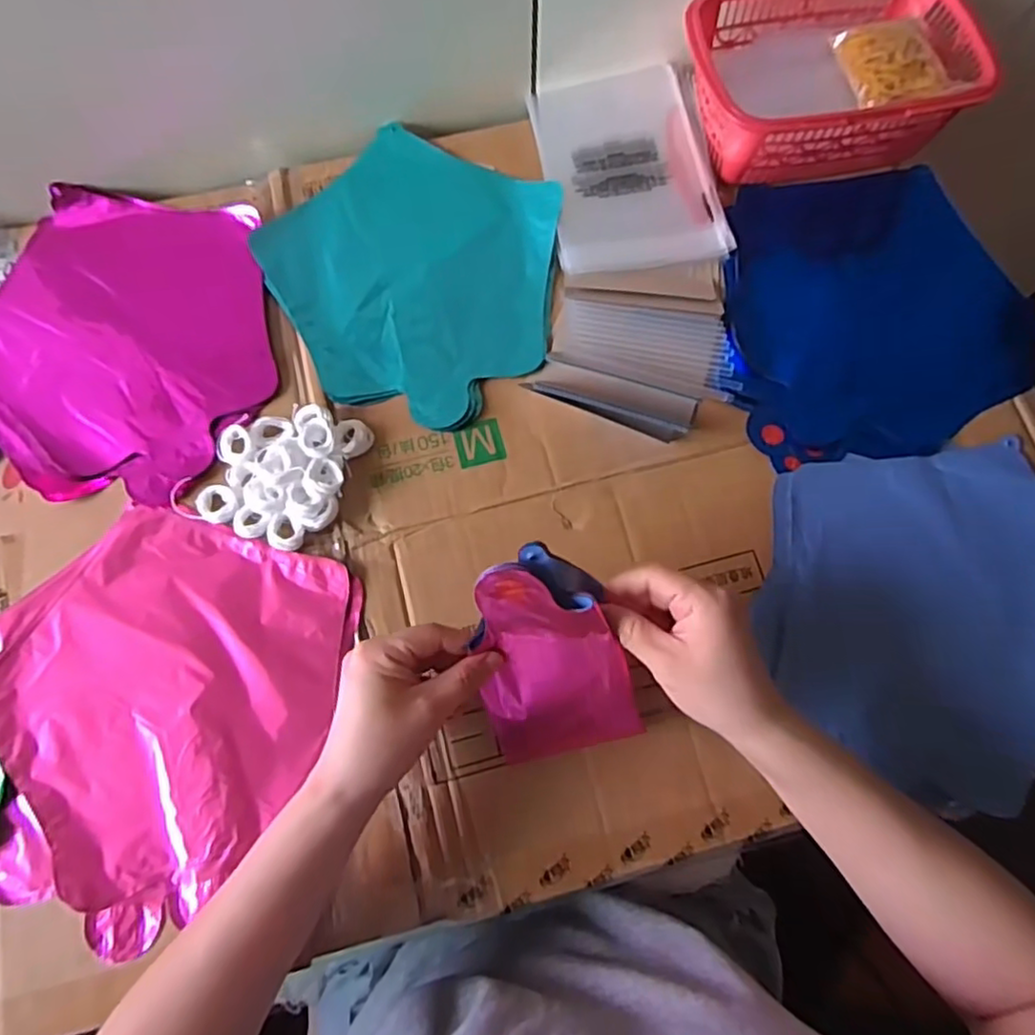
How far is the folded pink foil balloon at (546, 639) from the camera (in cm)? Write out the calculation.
Opposite edges: (524, 545), (573, 750)
Physical size ≈ 12.5 cm
Apparent size = √((573 − 524)² + (750 − 545)²) = 211 px
Focal length ≈ 670 px
Depth = focal length × physical size / apparent size = 670 × 12.5 / 211 = 39.7 cm
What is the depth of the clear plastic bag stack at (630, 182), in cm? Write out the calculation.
Opposite edges: (609, 76), (654, 268)
Physical size ≈ 15.8 cm
Apparent size = √((654 − 609)² + (268 − 76)²) = 197 px
Depth = focal length × physical size / apparent size = 670 × 15.8 / 197 = 53.7 cm
